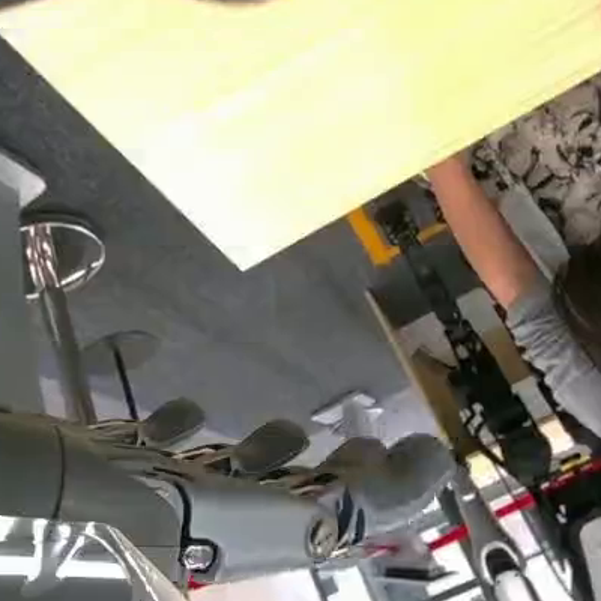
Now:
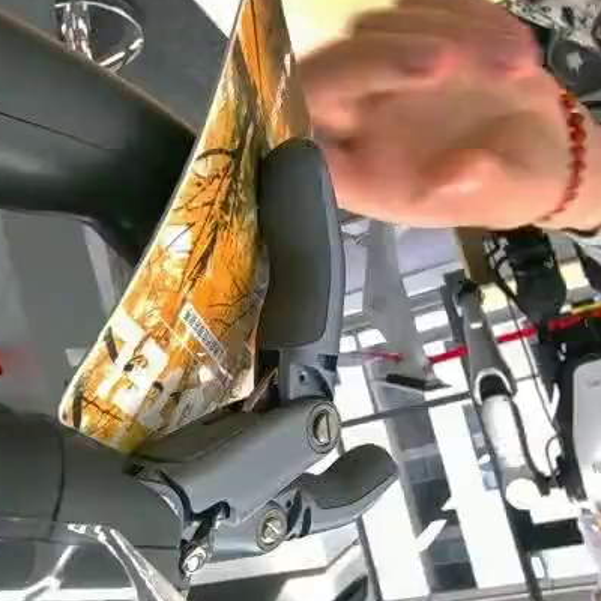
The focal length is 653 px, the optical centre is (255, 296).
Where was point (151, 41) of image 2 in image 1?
[112, 257]
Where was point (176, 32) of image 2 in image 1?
[138, 244]
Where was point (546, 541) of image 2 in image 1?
out of view
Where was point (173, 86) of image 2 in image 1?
[136, 294]
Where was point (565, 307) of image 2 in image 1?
[554, 465]
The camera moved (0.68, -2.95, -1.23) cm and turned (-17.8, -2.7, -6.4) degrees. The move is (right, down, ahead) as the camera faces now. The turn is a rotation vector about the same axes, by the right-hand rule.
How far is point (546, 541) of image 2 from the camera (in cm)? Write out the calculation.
Match in image 1: out of view, so can't triangulate
Estimated depth ≈ 465.0 cm
